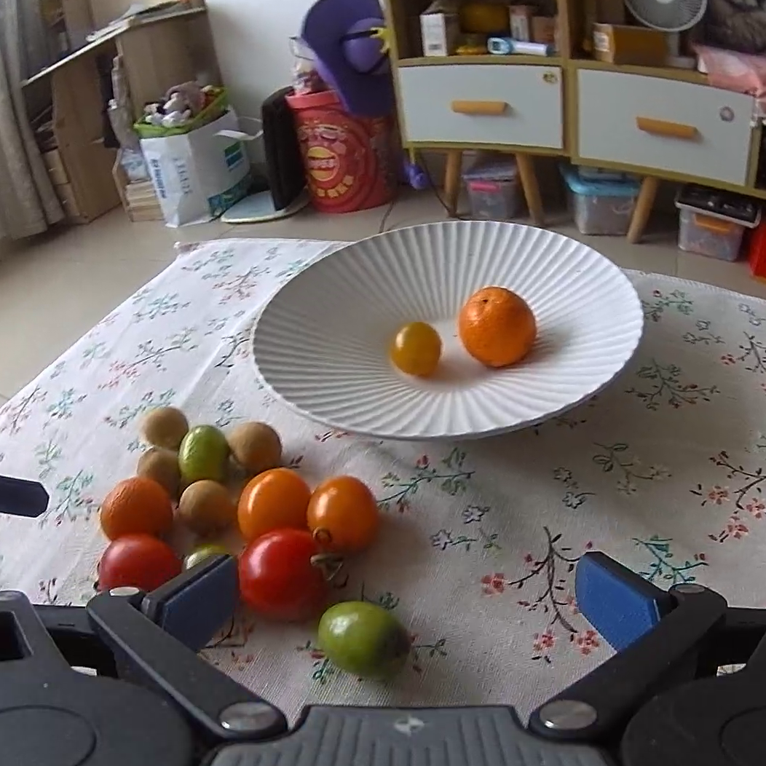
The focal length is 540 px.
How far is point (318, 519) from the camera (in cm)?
21.3
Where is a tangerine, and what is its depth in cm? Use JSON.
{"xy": [497, 325], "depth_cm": 26.6}
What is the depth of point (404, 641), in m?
0.174
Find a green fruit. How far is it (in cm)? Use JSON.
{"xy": [361, 635], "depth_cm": 17.1}
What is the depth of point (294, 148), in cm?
127.0
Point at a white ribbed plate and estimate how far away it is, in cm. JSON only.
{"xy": [325, 317], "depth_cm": 31.3}
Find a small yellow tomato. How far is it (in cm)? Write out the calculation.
Position in the image: (416, 347)
Edge pixels: (409, 375), (423, 322)
Size in the image = √((423 - 409)² + (375 - 322)²) = 55 px
Physical size ≈ 2.9 cm
Depth = focal length · physical size / size in the image = 540 · 2.9 / 55 = 28.5 cm
